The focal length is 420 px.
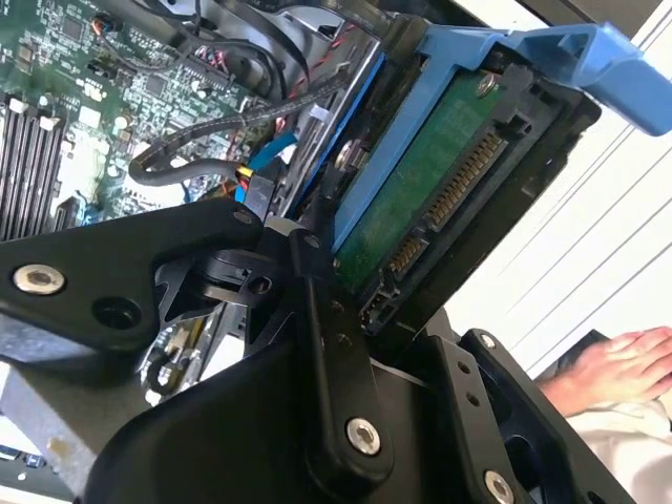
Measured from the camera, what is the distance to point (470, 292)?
403mm

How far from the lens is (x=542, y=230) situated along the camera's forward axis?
0.367 metres

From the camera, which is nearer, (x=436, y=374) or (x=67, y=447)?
(x=67, y=447)

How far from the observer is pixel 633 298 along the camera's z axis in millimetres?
542

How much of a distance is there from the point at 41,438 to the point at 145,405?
1.5cm

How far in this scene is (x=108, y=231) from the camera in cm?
8.2

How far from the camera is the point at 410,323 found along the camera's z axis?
0.110 m

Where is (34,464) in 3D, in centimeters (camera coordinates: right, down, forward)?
(-23.4, 16.7, 32.1)

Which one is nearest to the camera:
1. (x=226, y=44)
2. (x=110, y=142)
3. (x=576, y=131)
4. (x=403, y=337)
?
(x=576, y=131)

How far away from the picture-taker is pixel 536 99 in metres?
0.083

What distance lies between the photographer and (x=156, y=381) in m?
0.376

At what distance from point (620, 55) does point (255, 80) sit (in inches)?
10.33

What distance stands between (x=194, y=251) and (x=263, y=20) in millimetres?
243

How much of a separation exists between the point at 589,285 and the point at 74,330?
0.444 meters

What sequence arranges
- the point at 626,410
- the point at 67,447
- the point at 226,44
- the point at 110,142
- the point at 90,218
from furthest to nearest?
1. the point at 626,410
2. the point at 90,218
3. the point at 110,142
4. the point at 226,44
5. the point at 67,447

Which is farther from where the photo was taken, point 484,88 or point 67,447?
point 484,88

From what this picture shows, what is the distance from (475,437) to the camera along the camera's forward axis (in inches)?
3.06

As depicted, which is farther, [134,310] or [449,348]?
[449,348]

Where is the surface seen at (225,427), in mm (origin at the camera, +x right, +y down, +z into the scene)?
(-17, 28, 64)

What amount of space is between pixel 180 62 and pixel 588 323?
17.67 inches

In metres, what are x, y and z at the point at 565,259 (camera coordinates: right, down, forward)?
(0.215, 0.009, 0.384)

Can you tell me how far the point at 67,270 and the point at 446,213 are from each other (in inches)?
3.05

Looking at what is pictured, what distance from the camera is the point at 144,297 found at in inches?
2.86
